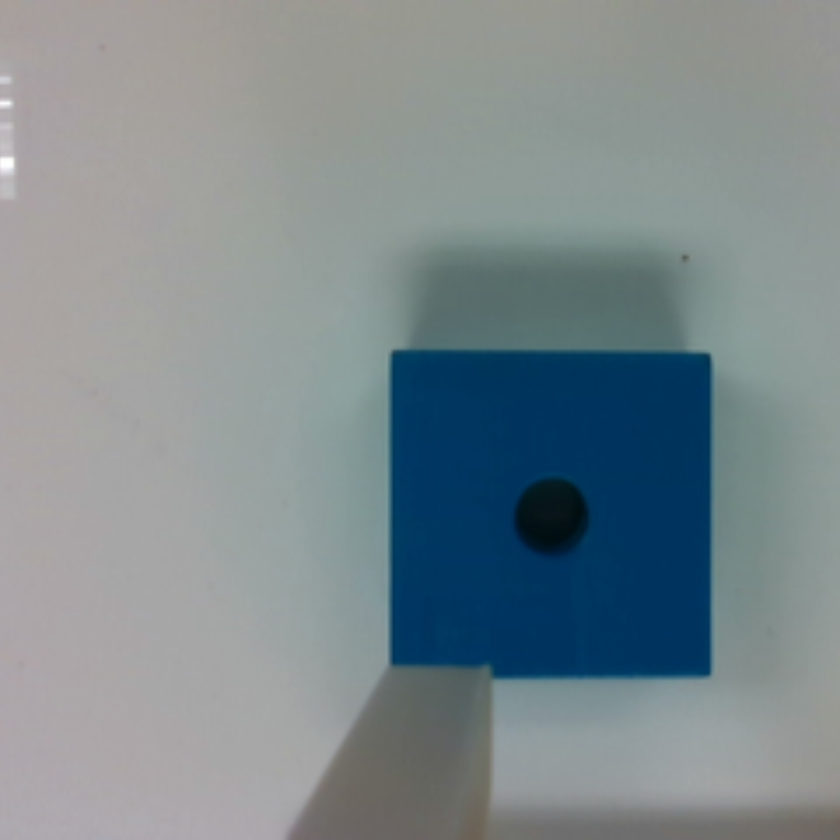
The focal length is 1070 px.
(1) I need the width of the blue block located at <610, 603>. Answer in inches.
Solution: About 2.5 in.
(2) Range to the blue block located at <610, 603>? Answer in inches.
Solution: Somewhere near 8.7 in.
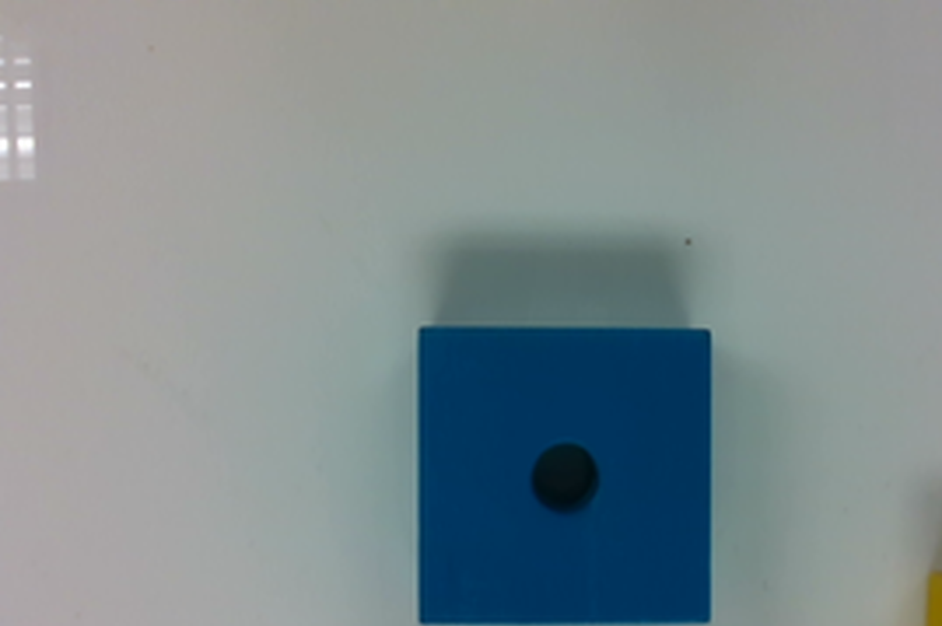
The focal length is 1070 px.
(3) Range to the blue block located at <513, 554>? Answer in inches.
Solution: Somewhere near 9.5 in.
